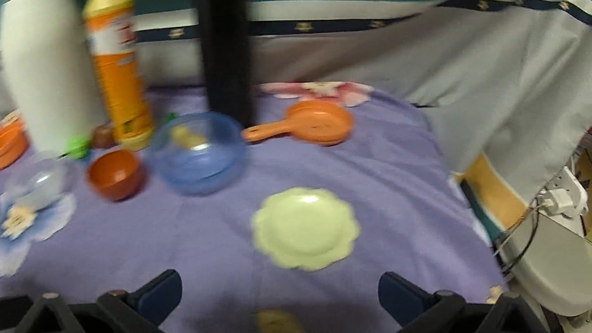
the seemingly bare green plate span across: 4.1 in
